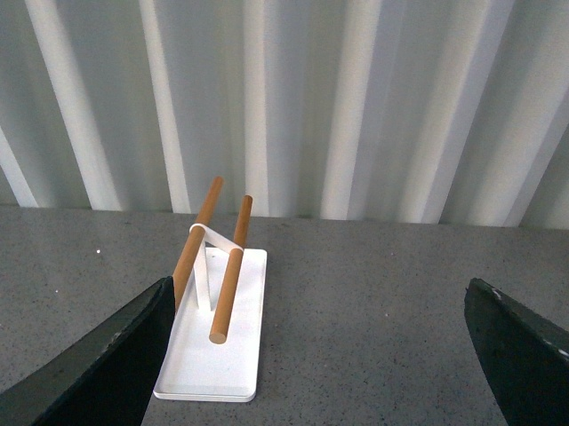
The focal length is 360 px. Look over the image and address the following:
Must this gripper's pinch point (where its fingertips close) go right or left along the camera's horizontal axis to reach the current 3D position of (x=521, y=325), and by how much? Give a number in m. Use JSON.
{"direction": "right", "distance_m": 0.044}

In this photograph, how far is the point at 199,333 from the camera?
43.7cm

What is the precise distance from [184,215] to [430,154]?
461 millimetres

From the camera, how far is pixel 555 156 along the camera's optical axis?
64.3cm

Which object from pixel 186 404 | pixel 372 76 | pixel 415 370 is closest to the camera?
pixel 186 404

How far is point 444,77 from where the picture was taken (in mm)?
553

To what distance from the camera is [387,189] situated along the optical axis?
709 millimetres

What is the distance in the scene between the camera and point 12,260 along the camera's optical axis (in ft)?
1.782

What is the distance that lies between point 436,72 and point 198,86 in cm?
38.1

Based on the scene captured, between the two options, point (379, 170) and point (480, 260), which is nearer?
point (480, 260)

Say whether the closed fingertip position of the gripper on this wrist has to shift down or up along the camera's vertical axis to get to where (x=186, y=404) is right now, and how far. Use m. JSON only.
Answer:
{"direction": "down", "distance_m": 0.170}

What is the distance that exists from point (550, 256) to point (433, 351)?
34.9cm

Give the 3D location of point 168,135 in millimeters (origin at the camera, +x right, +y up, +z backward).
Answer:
(-193, 139, -589)

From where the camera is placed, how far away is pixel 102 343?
0.232 ft

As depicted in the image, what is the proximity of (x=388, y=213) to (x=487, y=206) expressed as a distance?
0.187 metres

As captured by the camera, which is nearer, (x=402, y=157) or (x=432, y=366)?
(x=432, y=366)

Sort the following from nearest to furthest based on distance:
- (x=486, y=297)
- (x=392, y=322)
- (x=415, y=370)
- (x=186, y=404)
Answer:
(x=486, y=297)
(x=186, y=404)
(x=415, y=370)
(x=392, y=322)

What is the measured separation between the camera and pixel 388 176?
0.691 metres

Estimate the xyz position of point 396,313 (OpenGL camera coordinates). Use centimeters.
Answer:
(15.3, -12.9, -48.0)

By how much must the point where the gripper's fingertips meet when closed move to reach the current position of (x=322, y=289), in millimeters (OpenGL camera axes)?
(46, -82, -413)

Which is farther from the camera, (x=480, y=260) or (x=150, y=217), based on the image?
(x=150, y=217)

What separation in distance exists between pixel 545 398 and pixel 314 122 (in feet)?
1.915

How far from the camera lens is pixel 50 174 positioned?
667 mm

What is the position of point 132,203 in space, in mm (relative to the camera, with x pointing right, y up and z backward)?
(-300, 30, -695)

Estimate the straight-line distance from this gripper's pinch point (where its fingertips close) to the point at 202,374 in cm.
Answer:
34.0

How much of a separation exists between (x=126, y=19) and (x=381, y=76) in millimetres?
397

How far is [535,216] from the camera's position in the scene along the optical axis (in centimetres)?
71.1
